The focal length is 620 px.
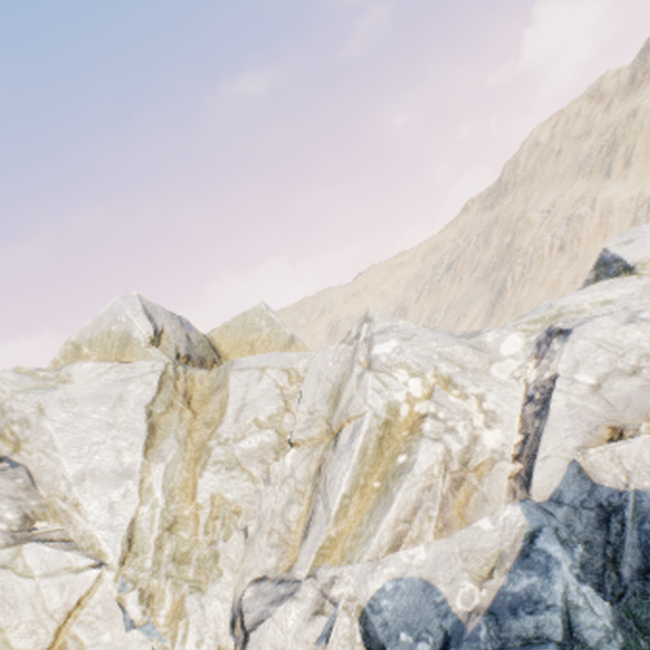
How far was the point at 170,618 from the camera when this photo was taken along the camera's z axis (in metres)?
15.4

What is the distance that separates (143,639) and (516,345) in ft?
40.2

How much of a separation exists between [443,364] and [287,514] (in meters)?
5.74

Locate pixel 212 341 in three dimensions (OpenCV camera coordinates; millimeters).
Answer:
(-4948, 887, 26982)

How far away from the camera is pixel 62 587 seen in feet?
51.5

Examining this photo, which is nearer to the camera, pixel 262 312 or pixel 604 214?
pixel 262 312

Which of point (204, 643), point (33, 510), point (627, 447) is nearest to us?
point (627, 447)

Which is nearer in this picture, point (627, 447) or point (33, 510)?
point (627, 447)

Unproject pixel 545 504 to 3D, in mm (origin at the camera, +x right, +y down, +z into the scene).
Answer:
(4683, 3892, 12775)

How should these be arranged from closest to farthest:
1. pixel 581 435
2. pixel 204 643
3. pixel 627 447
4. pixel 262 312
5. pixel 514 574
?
1. pixel 514 574
2. pixel 627 447
3. pixel 581 435
4. pixel 204 643
5. pixel 262 312

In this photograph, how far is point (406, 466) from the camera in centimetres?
1399

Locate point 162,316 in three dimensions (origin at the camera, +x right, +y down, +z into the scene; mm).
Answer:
(-6299, -175, 23922)

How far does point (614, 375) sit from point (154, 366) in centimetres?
1419

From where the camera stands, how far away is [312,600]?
12827 millimetres

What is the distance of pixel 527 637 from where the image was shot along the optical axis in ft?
31.7

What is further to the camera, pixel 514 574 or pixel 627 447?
pixel 627 447

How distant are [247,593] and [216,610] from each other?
115 cm

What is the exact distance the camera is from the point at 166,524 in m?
17.2

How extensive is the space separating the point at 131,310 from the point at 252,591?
11.8m

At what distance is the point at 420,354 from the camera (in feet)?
54.3

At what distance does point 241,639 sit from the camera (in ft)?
46.1

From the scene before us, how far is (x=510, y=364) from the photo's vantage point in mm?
15448

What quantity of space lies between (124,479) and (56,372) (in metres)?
5.86
